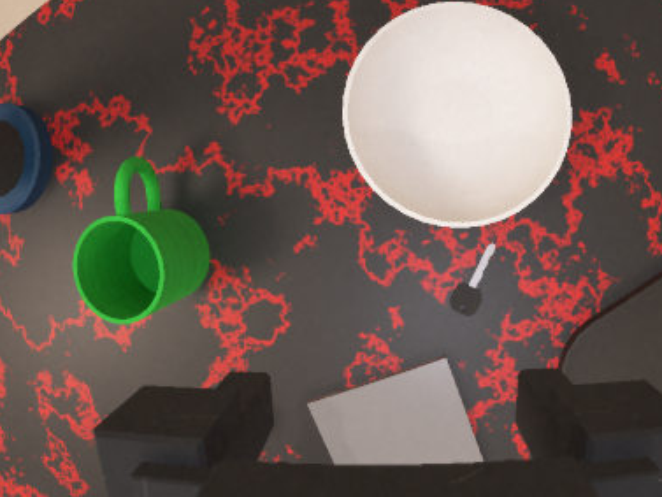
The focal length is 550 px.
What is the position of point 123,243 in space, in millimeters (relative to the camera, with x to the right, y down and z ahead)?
(-150, -4, 377)

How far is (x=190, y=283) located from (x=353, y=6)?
0.218 metres

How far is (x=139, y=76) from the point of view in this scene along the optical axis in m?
0.379

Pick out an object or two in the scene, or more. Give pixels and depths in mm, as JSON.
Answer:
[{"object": "tile", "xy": [399, 420], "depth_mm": 372}, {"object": "mug", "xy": [130, 262], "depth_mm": 390}, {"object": "key", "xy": [469, 290], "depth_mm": 358}, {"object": "bowl", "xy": [457, 115], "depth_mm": 345}]

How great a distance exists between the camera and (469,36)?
0.320m

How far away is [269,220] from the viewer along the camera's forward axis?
376 millimetres

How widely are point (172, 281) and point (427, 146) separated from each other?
0.184 m

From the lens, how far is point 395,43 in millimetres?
320

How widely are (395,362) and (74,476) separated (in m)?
0.314

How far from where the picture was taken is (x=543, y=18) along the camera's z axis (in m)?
0.331

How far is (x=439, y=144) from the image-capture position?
1.145ft

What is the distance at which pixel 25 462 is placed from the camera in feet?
1.447

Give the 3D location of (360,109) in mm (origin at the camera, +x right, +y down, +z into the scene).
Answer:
(18, -85, 328)

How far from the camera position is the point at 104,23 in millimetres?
379

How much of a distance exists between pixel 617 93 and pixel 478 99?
10.0 cm
